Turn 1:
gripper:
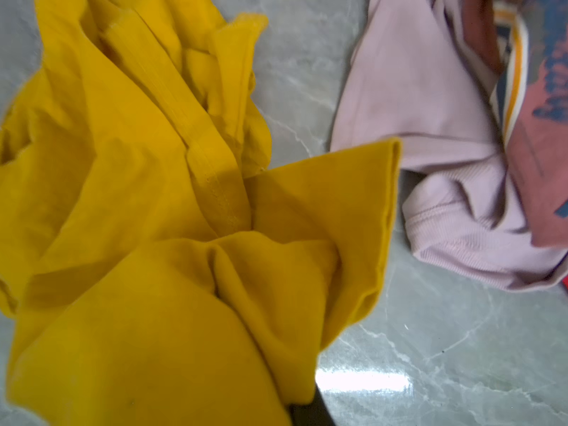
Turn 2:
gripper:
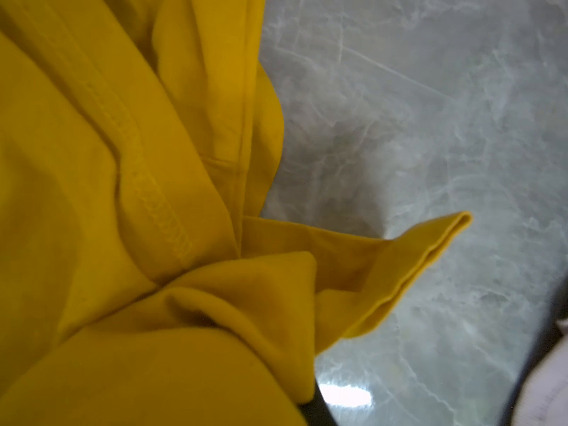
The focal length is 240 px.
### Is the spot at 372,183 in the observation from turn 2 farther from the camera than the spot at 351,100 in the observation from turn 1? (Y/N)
N.

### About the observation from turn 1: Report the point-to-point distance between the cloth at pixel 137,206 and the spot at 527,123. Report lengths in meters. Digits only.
0.252

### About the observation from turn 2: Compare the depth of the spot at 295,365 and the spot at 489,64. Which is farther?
spot at 489,64

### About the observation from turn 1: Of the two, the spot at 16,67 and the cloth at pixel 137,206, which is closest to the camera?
cloth at pixel 137,206

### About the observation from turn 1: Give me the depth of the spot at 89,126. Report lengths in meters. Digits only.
0.169

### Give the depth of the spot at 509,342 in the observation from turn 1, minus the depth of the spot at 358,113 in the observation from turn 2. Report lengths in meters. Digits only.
0.090

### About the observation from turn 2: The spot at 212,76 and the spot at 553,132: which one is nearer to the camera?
spot at 212,76

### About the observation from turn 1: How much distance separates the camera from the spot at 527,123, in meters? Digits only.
0.153

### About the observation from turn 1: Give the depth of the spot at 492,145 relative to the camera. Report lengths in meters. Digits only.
0.175

